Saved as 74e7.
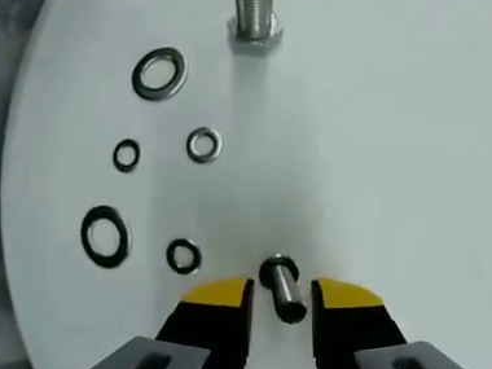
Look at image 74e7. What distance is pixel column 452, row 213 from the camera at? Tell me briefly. The depth of pixel column 452, row 213 is 131 mm.
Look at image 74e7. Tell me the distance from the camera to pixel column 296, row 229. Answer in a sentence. Pixel column 296, row 229 lies at roughly 136 mm from the camera.
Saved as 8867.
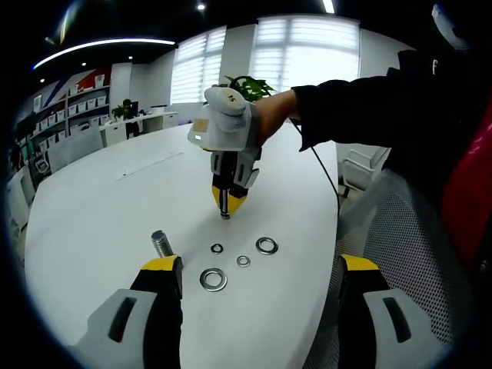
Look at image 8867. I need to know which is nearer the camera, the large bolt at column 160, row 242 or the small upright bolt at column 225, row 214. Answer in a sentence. Of the large bolt at column 160, row 242 and the small upright bolt at column 225, row 214, the camera is closer to the large bolt.
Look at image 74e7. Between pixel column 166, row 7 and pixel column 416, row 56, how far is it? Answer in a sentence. The direct distance between pixel column 416, row 56 and pixel column 166, row 7 works out to 175 mm.
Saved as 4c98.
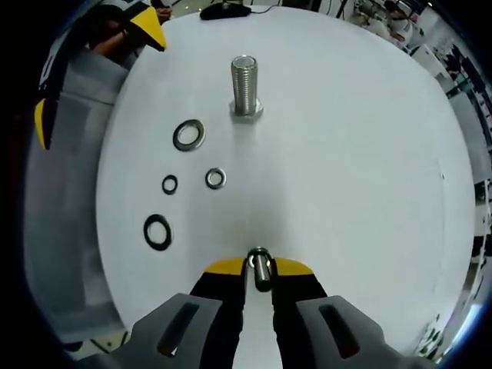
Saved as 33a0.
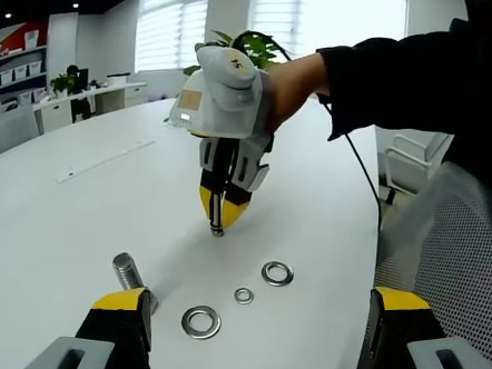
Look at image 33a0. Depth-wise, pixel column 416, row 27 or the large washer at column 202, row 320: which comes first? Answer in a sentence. In the depth comparison of pixel column 416, row 27 and the large washer at column 202, row 320, the closer one is the large washer at column 202, row 320.
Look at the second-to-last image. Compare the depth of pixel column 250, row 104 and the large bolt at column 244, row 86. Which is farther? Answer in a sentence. Out of pixel column 250, row 104 and the large bolt at column 244, row 86, the one further from the camera is pixel column 250, row 104.
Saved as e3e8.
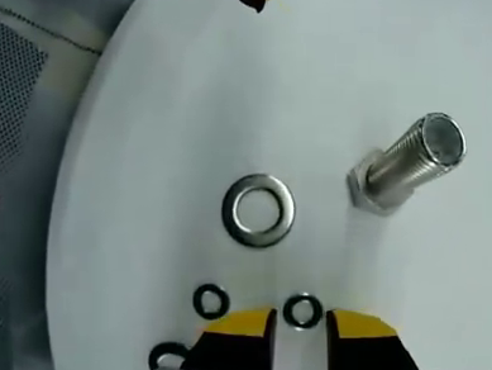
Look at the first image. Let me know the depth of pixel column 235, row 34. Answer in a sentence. Pixel column 235, row 34 appears at a camera distance of 140 mm.
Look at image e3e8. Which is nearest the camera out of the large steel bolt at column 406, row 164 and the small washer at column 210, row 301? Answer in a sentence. Of the large steel bolt at column 406, row 164 and the small washer at column 210, row 301, the shallower in depth is the large steel bolt.
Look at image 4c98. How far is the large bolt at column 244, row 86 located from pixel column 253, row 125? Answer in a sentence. The 3D distance between the large bolt at column 244, row 86 and pixel column 253, row 125 comes to 49 mm.
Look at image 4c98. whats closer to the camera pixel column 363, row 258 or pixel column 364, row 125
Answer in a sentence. Depth-wise, of pixel column 363, row 258 and pixel column 364, row 125, the nearer is pixel column 363, row 258.
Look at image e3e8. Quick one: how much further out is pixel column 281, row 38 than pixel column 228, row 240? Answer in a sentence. Seen from the camera, pixel column 281, row 38 lies further off than pixel column 228, row 240 by about 23 mm.
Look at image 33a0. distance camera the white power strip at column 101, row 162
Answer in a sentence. From where the picture was taken, the white power strip at column 101, row 162 is about 479 mm away.
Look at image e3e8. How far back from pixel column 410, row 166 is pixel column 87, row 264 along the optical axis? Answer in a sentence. Behind pixel column 410, row 166, at a greater camera distance, sits pixel column 87, row 264, by 65 mm.
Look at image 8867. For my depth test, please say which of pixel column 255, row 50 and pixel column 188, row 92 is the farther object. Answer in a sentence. Of pixel column 255, row 50 and pixel column 188, row 92, the more remote from the camera is pixel column 188, row 92.
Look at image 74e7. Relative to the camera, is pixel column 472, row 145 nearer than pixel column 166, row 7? yes
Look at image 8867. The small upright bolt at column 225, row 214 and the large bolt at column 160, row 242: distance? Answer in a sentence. The distance separating the small upright bolt at column 225, row 214 and the large bolt at column 160, row 242 is roughly 149 mm.
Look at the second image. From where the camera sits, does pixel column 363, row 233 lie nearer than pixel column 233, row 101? no
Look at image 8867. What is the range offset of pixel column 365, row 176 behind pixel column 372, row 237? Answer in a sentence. The range offset of pixel column 365, row 176 beyond pixel column 372, row 237 is 926 mm.
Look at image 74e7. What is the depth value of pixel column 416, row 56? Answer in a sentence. Measured from the camera, pixel column 416, row 56 is 143 mm away.
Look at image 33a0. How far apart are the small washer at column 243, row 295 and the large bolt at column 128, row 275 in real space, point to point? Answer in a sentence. The estimated distance from the large bolt at column 128, row 275 to the small washer at column 243, row 295 is 115 mm.
